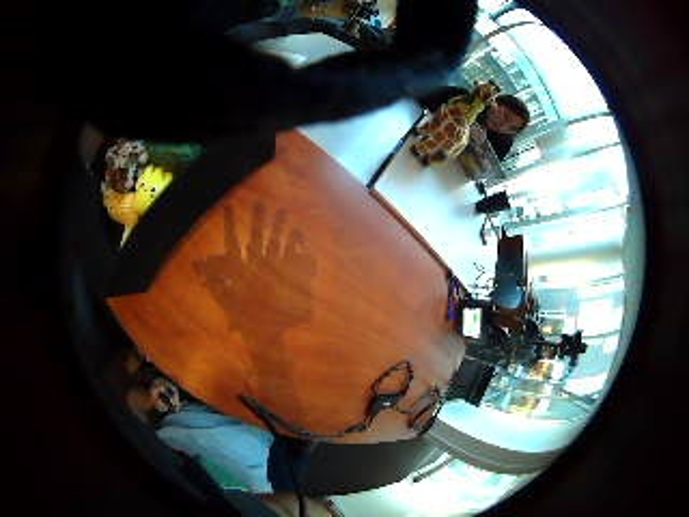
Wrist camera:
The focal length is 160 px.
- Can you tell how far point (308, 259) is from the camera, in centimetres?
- 29.4 centimetres
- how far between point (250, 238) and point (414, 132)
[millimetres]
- 596 millimetres
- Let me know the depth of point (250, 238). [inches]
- 9.9 inches
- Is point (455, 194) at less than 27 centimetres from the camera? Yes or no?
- No
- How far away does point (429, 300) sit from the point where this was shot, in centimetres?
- 43.0 centimetres
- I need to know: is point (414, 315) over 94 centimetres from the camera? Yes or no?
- No
